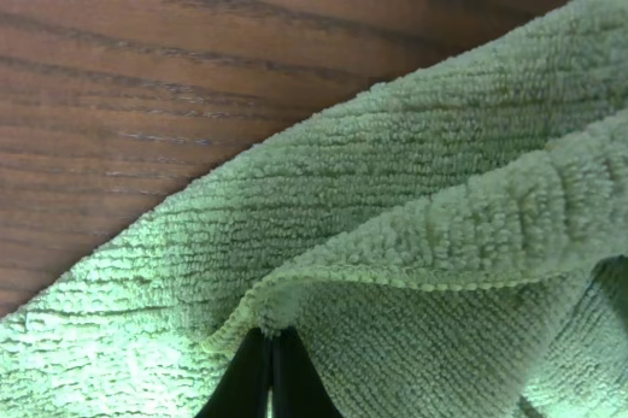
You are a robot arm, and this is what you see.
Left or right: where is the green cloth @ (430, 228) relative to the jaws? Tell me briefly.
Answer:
The green cloth @ (430, 228) is positioned to the gripper's right.
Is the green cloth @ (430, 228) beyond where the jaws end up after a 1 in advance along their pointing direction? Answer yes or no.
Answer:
No
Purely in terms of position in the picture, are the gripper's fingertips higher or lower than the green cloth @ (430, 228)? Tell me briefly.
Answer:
The gripper's fingertips are lower in the picture.
